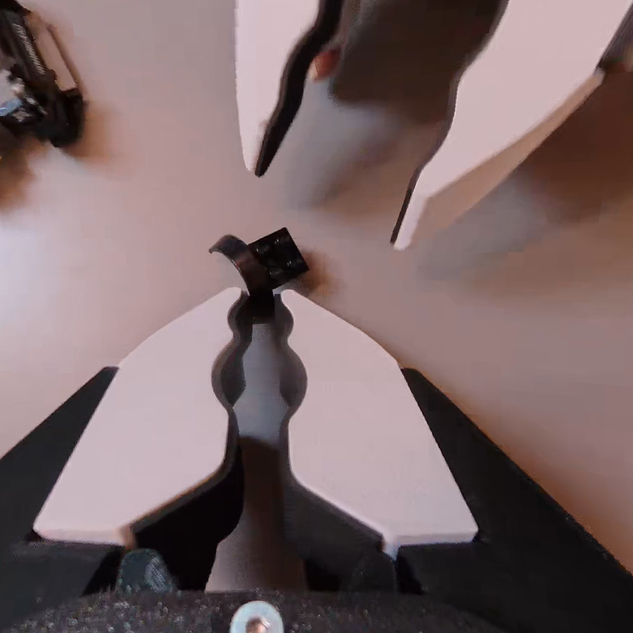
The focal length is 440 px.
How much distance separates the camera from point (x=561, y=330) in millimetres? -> Depth: 168mm.
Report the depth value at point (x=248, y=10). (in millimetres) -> Maybe 109mm.
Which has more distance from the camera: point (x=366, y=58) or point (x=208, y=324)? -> Probably point (x=366, y=58).
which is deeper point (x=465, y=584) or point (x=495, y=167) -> point (x=495, y=167)
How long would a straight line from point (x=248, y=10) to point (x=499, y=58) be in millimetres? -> 60mm or so.
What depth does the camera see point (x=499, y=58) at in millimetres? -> It's 101mm away.
